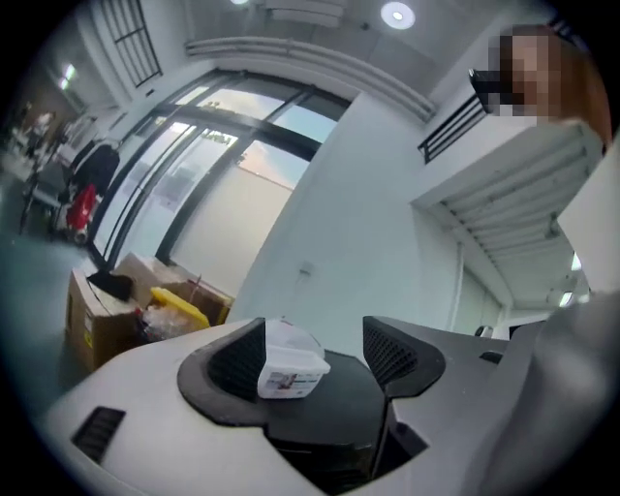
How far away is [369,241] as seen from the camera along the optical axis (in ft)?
4.157

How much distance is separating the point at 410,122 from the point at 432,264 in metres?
2.764

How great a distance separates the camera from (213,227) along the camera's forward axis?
4.271 ft

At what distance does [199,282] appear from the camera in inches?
38.07

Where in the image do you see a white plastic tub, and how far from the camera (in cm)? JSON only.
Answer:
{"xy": [288, 364], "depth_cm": 24.3}

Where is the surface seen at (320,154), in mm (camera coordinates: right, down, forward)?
(64, -915, 1357)

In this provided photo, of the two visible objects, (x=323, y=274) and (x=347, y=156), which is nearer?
(x=323, y=274)

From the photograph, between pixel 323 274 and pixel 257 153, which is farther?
pixel 257 153

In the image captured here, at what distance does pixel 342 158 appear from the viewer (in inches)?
55.35

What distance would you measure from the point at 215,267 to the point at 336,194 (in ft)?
4.331

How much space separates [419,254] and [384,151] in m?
1.330

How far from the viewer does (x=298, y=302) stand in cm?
105.2

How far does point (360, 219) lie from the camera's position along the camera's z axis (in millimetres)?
1292

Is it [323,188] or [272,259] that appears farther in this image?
[323,188]

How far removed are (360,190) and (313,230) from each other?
64.8 centimetres

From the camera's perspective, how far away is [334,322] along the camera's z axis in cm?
107.6

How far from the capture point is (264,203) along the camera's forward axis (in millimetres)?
1463

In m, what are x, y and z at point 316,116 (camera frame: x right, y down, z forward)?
(0.041, -2.168, 2.029)
